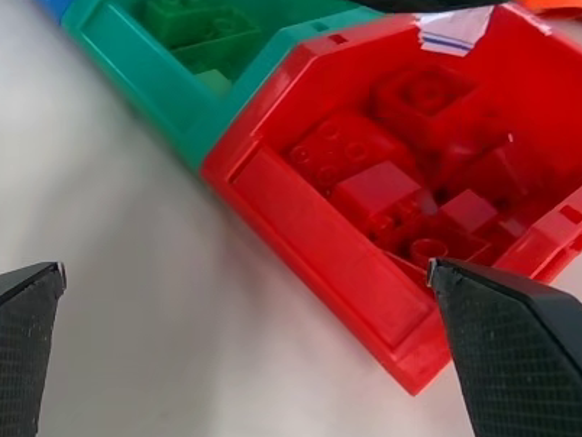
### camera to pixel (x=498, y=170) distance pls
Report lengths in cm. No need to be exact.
27 centimetres

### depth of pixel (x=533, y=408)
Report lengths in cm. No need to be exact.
7 centimetres

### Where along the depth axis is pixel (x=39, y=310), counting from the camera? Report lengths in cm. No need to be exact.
8 centimetres

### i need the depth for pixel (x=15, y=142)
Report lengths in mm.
263 millimetres

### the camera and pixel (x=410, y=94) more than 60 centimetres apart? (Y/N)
N

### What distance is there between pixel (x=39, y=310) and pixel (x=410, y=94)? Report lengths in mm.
232 millimetres

